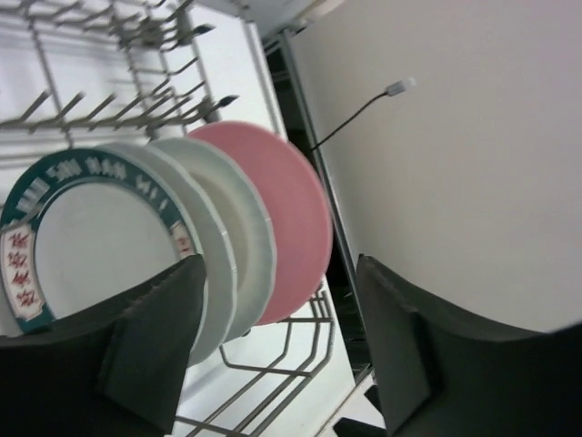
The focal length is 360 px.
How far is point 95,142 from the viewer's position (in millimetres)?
384

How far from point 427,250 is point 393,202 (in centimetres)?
12.7

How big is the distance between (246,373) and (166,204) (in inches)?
12.62

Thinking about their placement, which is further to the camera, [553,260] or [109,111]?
[553,260]

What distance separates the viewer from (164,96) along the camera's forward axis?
0.466 meters

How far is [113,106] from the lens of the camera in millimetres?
406

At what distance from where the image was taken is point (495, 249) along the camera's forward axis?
2.249ft

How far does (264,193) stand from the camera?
1.055ft

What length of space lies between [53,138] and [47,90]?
50 millimetres

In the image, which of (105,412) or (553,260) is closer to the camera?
(105,412)

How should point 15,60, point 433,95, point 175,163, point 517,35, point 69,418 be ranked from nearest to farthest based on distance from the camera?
point 69,418 < point 175,163 < point 15,60 < point 517,35 < point 433,95

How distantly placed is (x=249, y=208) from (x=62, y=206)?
0.140 meters

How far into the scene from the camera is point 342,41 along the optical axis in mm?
780

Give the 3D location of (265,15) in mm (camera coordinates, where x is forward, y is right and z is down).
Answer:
(772, -64, -442)

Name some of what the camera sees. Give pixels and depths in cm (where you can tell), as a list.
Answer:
- lettered plate [87, 232]
- pink plate [293, 209]: 31.5 cm
- whitish plates [238, 228]: 27.4 cm

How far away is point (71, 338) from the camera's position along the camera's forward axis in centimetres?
6.4

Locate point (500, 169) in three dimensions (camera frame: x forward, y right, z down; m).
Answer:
(0.655, 0.382, -0.091)

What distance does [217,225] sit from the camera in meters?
0.233
